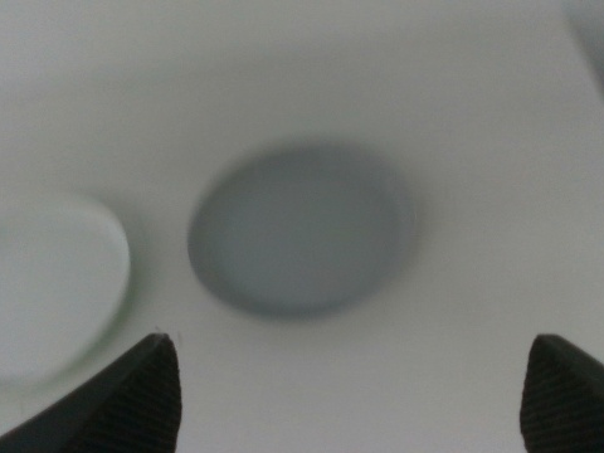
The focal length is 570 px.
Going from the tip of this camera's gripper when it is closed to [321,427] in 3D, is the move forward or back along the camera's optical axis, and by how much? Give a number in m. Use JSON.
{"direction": "forward", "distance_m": 0.264}

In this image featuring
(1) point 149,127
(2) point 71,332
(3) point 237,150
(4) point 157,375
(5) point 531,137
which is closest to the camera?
(4) point 157,375

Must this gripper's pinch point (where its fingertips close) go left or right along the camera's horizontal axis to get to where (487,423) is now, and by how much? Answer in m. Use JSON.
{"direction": "right", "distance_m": 0.110}

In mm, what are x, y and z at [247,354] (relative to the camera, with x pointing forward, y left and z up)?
(416, 40, -93)

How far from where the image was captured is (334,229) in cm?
45.6

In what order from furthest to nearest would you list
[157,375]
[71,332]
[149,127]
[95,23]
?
1. [95,23]
2. [149,127]
3. [71,332]
4. [157,375]

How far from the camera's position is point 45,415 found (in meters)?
0.085

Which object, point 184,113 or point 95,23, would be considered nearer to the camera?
point 184,113

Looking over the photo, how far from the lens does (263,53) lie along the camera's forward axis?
0.594 metres

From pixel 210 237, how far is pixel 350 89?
0.643 feet

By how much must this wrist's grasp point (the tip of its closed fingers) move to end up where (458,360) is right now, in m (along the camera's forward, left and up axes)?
(0.273, -0.098, -0.061)

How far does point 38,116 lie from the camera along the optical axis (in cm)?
59.7

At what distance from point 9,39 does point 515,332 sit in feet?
1.950

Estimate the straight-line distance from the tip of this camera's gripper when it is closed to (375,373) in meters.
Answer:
0.289

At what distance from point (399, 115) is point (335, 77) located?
82mm

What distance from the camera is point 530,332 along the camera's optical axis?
1.291 ft

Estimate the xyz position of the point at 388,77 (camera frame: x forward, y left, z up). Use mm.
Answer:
(539, -82, 142)

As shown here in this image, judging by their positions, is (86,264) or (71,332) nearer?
(71,332)

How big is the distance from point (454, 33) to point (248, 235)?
29.0 cm

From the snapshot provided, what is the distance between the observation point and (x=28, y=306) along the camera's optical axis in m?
0.466

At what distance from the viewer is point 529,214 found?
43.9 cm

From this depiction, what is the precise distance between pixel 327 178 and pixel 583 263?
8.21 inches

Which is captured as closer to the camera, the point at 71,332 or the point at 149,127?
the point at 71,332

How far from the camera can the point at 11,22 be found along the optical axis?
2.027 ft

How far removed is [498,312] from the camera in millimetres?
404

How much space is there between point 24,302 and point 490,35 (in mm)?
479

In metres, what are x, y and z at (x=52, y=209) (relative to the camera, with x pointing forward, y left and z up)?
(0.520, 0.224, 0.015)
